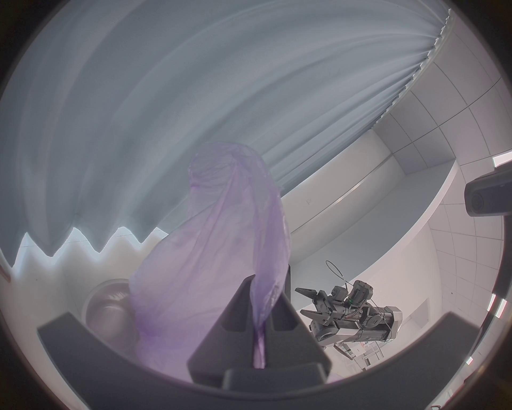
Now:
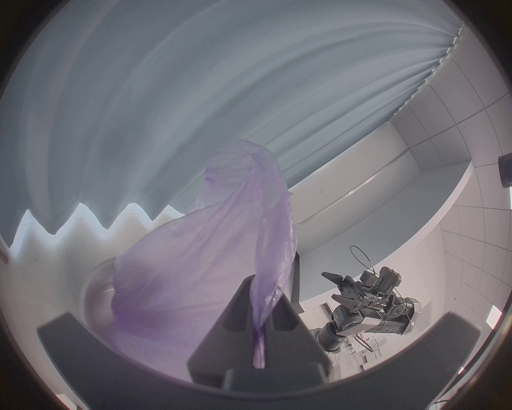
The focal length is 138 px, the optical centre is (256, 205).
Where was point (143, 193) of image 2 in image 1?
[132, 218]
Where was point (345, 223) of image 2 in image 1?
[334, 230]
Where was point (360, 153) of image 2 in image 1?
[344, 161]
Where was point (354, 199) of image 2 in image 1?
[341, 207]
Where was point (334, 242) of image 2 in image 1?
[324, 250]
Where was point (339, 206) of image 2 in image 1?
[327, 215]
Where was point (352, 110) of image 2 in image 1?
[329, 125]
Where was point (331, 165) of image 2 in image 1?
[317, 175]
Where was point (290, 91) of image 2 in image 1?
[261, 118]
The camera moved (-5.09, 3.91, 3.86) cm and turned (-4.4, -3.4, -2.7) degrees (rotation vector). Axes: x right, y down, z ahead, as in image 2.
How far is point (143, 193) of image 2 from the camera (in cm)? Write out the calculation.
In image 1: (132, 218)
Lens distortion: too large to triangulate
Depth by eye ≈ 44.3 cm
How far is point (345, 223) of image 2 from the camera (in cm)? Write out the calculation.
In image 1: (334, 230)
Lens distortion: too large to triangulate
Depth by eye ≈ 204.6 cm
